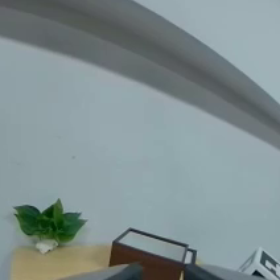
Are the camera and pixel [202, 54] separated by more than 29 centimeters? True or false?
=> true
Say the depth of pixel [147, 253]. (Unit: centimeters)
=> ~47.2 centimeters
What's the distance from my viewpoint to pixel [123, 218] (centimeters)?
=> ~69.9 centimeters
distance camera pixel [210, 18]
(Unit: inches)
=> ~26.0 inches
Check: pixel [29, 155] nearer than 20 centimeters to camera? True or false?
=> false
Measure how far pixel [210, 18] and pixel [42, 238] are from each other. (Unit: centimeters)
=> ~93.8 centimeters
